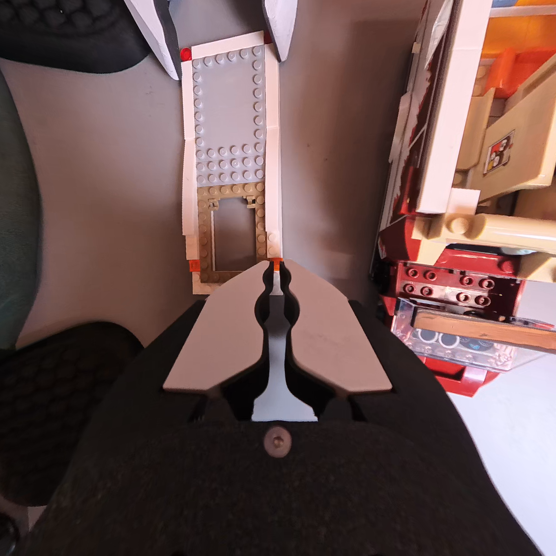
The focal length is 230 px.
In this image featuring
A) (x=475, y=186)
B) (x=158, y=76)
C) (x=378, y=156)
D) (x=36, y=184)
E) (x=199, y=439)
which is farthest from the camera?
(x=36, y=184)

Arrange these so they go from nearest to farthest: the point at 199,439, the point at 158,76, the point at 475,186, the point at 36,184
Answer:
the point at 199,439
the point at 475,186
the point at 158,76
the point at 36,184

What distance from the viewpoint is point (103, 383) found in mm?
168

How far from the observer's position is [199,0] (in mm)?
152

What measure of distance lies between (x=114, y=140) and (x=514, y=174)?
23.3 cm

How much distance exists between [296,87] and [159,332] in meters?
0.191

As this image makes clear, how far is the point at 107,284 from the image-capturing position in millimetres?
183

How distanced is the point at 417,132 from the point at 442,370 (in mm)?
103

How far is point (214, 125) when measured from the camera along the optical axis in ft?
0.499

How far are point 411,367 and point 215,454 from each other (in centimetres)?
5.8

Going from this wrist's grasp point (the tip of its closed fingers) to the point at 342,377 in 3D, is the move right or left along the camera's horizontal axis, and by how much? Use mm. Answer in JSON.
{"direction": "right", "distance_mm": 19}

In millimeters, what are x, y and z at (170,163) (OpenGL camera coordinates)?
(-76, 81, -165)

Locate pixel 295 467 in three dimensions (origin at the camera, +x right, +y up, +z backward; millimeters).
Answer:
(3, -37, -46)

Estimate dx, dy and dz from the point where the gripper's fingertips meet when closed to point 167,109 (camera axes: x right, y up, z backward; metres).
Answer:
(-0.076, 0.109, -0.018)

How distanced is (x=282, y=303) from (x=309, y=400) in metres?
0.087

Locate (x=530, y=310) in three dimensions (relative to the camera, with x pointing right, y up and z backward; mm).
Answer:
(139, -18, -128)

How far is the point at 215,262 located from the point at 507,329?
15.0cm

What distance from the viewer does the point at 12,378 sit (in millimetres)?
183

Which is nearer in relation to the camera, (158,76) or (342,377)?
(342,377)

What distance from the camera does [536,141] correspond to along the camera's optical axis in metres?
0.075

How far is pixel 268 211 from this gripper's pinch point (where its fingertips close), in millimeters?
33

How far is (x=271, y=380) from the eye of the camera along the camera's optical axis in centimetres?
16.1

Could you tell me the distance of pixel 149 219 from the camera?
17.2 cm

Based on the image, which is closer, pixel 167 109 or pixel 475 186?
pixel 475 186

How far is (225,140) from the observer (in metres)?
0.151

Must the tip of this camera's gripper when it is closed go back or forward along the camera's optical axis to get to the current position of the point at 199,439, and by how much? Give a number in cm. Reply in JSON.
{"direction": "back", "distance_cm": 9.4}

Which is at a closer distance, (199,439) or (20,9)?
(199,439)
